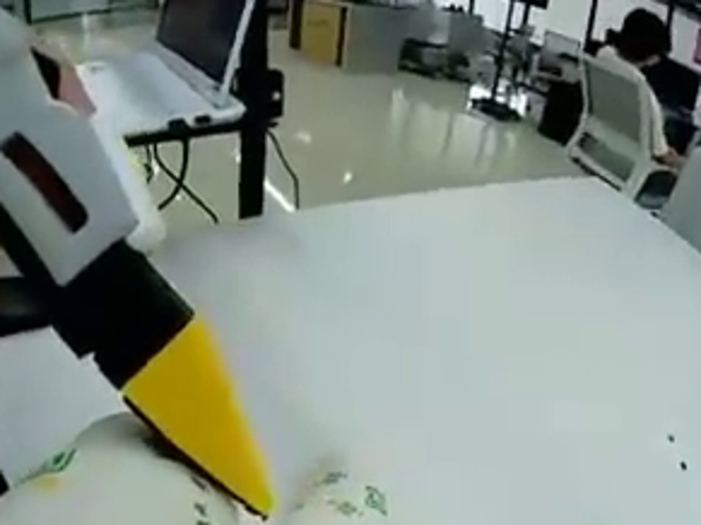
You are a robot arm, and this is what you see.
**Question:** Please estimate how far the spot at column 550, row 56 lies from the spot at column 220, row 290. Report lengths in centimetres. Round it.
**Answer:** 470 cm.

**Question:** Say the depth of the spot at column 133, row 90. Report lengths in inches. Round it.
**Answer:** 20 in.

